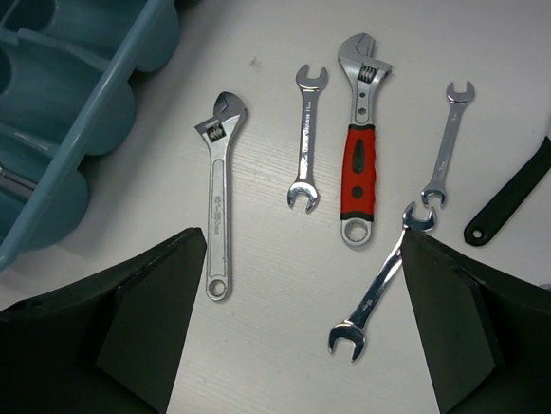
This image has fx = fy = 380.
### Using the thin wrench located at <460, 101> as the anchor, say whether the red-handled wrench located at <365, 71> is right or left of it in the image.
left

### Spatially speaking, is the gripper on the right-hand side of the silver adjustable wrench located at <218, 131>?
Yep.

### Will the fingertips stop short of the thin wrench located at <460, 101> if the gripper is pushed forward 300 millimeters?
Nope.

